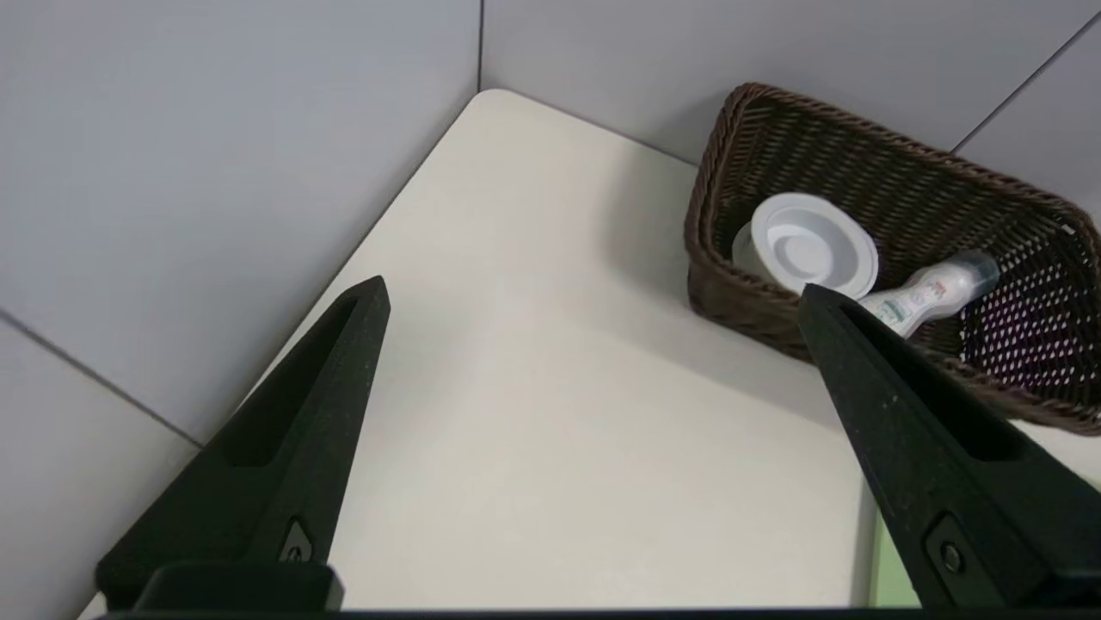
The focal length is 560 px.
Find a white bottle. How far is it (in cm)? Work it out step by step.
Pixel: (957, 281)
Edges: (922, 270), (944, 316)
Apparent size = sqrt((944 - 922)^2 + (316 - 270)^2) = 51 px
Physical size: about 4.1 cm
Depth = focal length * physical size / apparent size = 560 * 4.1 / 51 = 45.0 cm
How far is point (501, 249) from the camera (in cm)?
46.0
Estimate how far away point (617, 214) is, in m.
0.497
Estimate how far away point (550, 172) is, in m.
0.510
